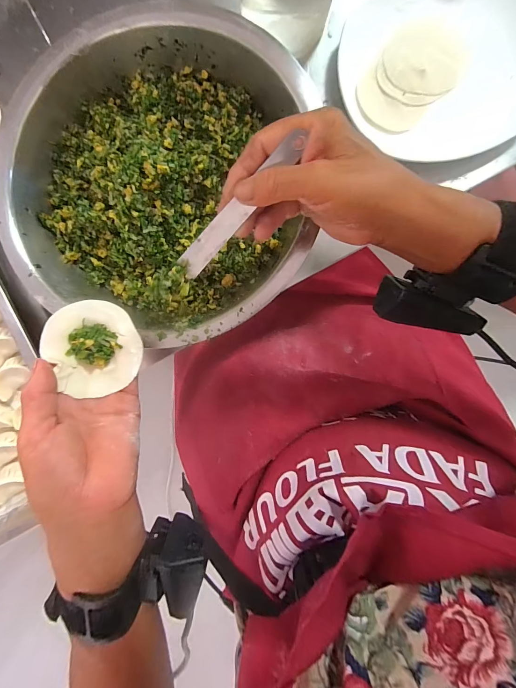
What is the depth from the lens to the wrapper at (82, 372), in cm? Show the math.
Opposite edges: (39, 349), (143, 349)
Physical span parallel to the image plane ≈ 7.8 cm
Apparent span = 143 - 39 = 104 px
Focal length ≈ 310 px
Depth = focal length * physical span / apparent span = 310 * 7.8 / 104 = 23.2 cm
